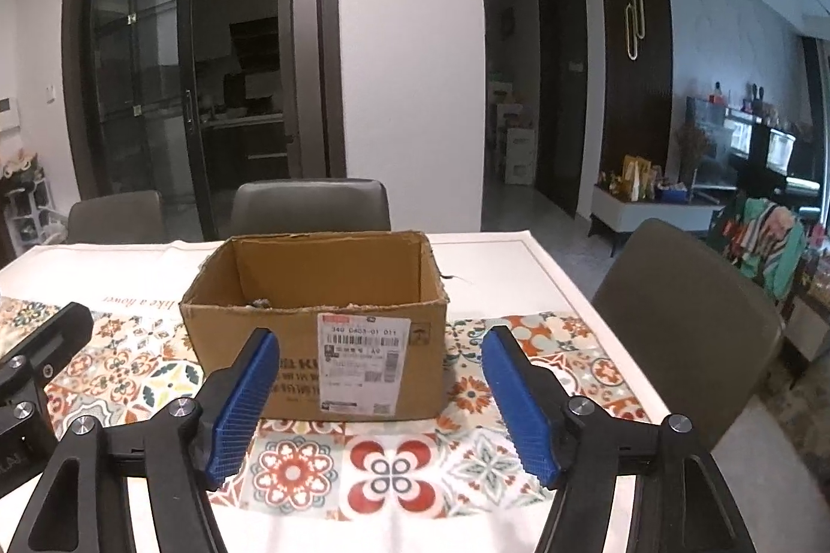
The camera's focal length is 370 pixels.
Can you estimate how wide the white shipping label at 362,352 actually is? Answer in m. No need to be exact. 0.07 m
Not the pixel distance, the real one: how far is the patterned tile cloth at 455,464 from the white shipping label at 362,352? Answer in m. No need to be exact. 0.14 m
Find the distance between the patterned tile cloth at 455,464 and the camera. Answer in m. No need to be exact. 0.29 m
